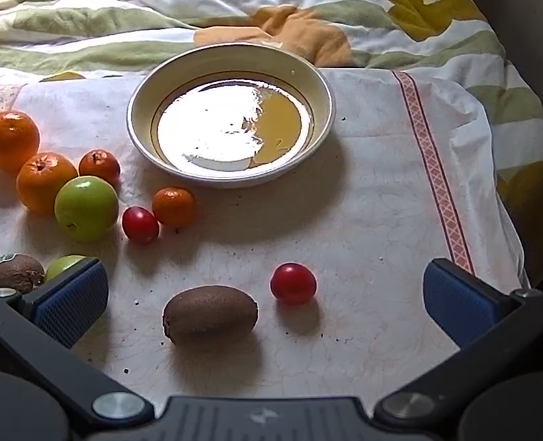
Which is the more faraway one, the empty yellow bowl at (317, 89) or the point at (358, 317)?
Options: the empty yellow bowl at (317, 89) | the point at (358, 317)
the empty yellow bowl at (317, 89)
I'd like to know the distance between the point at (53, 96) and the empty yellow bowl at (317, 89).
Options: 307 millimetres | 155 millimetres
307 millimetres
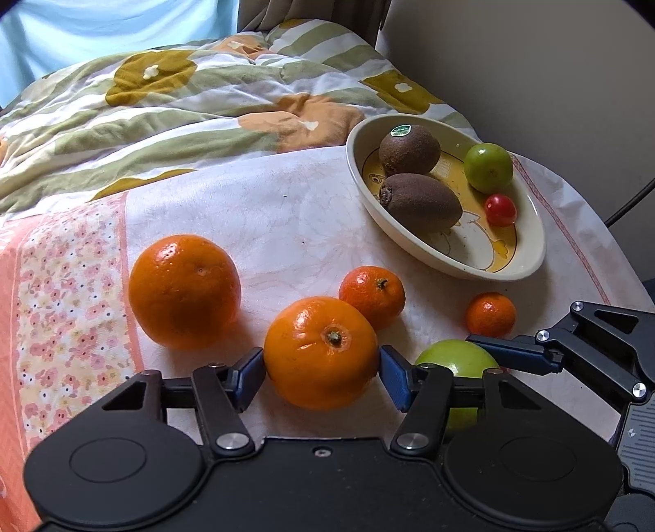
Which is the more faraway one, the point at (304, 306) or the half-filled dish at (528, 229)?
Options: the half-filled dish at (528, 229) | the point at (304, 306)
the half-filled dish at (528, 229)
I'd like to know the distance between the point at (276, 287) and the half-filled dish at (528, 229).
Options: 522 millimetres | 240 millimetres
240 millimetres
